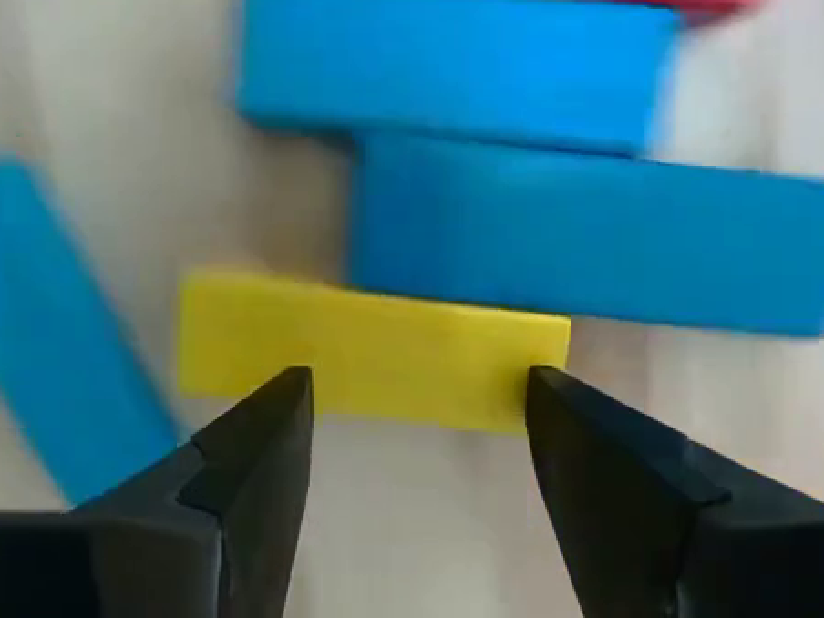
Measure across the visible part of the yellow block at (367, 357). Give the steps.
Physical size ≈ 2.4 cm
Edges: (359, 417), (377, 294)
Size in pixels = √((377 − 359)² + (417 − 294)²) = 124 px
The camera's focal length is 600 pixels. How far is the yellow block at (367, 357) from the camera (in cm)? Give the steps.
Distance = focal length × physical size ÷ size in pixels = 600 × 2.4 ÷ 124 = 11.6 cm
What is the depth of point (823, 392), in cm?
12.4
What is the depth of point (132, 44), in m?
0.120
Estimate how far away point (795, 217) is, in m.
0.103
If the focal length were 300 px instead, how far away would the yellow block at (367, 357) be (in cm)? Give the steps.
Distance = focal length × physical size ÷ size in pixels = 300 × 2.4 ÷ 124 = 5.8 cm
